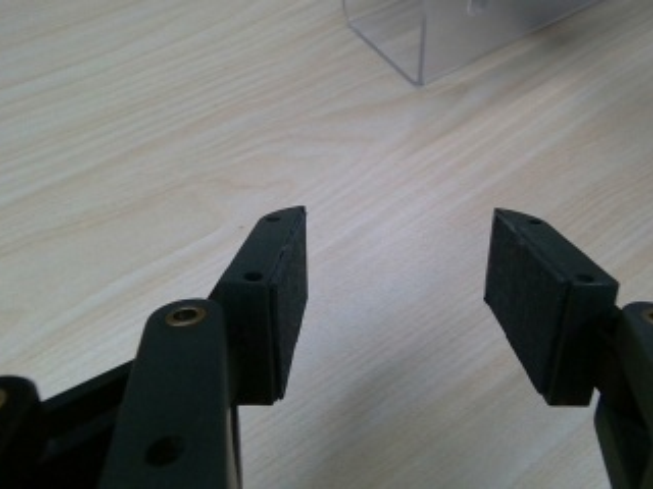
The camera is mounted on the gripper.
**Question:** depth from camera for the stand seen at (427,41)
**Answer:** Around 18.3 cm.

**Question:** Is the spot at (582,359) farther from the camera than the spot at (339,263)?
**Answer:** no

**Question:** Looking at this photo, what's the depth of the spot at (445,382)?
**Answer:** It's roughly 13.3 cm from the lens.

